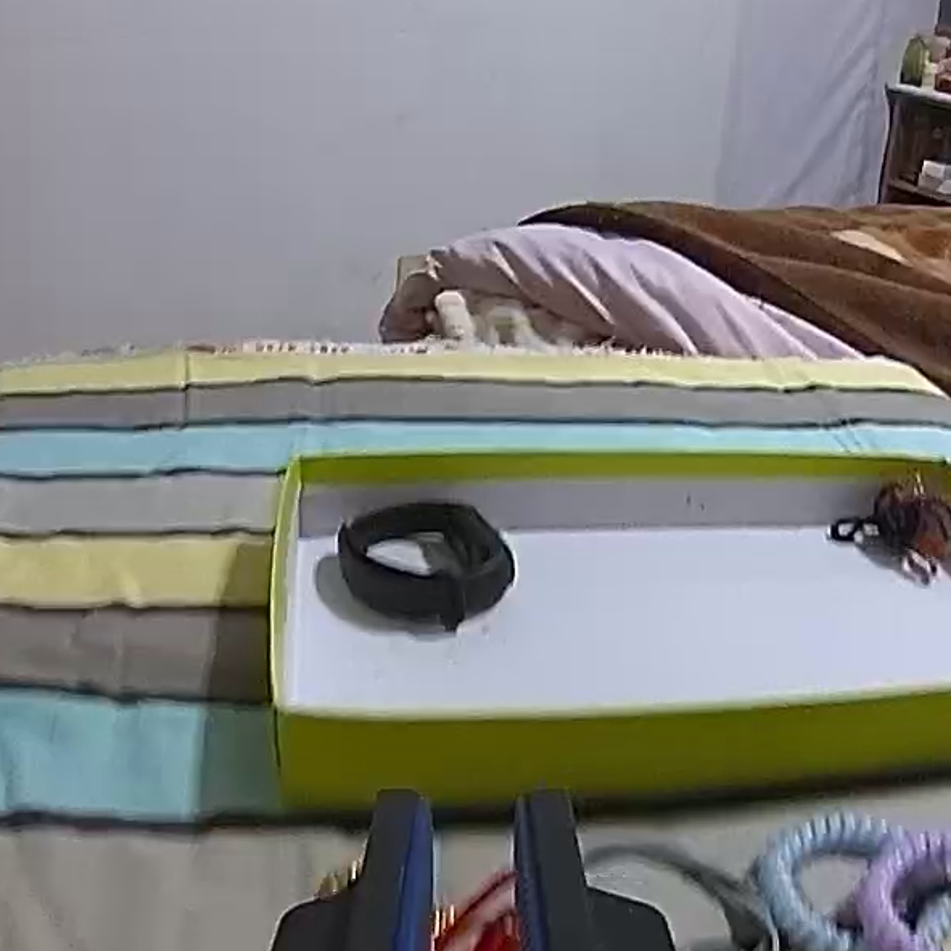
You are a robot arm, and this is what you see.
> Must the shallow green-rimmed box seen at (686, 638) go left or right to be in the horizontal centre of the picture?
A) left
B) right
A) left
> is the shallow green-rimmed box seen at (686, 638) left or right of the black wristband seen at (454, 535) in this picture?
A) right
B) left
A) right
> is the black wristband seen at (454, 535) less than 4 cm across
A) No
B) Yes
A) No
